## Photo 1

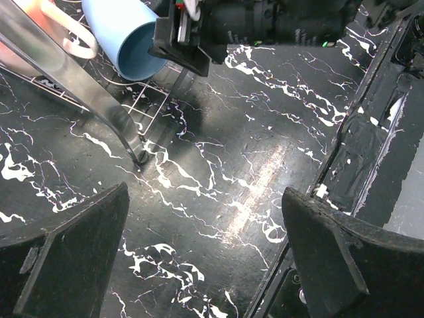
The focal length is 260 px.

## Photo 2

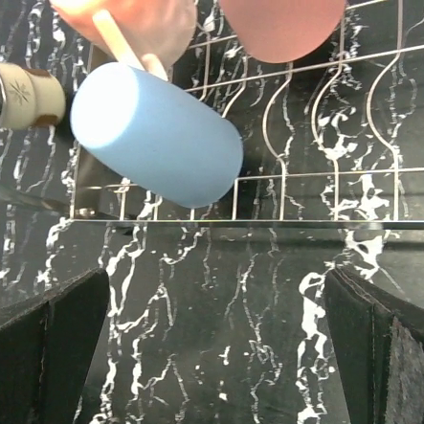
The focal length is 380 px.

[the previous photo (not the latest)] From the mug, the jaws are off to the right as seen in the photo.
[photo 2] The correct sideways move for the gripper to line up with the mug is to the right.
